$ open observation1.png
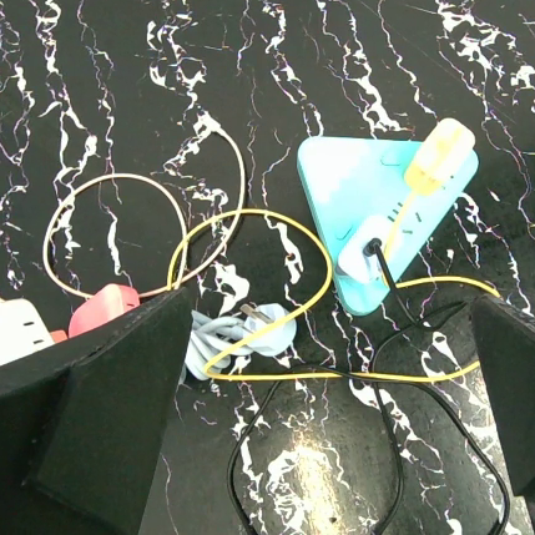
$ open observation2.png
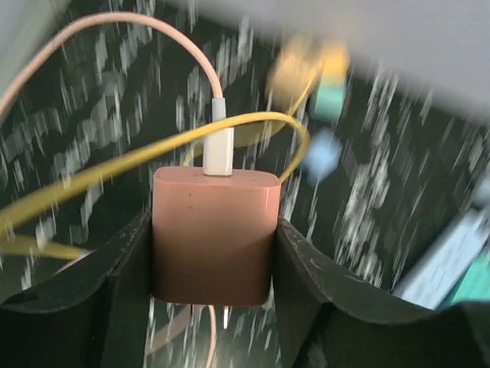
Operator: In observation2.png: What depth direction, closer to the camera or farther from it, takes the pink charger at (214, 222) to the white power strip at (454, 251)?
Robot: farther
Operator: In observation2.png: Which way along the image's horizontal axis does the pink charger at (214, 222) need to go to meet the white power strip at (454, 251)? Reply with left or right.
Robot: right
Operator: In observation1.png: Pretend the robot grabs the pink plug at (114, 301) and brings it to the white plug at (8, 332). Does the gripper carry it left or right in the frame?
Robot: left
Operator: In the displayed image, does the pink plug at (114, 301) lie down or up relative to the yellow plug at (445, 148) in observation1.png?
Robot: down
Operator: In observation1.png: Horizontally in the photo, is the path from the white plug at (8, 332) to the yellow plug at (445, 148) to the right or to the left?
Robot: right
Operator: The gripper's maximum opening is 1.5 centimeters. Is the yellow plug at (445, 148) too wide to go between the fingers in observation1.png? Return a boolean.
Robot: true
